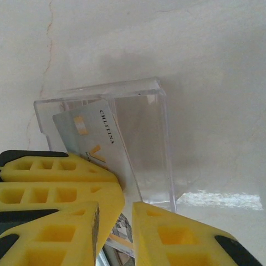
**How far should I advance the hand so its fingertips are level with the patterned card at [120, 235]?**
Roughly 2 cm ahead of the tips.

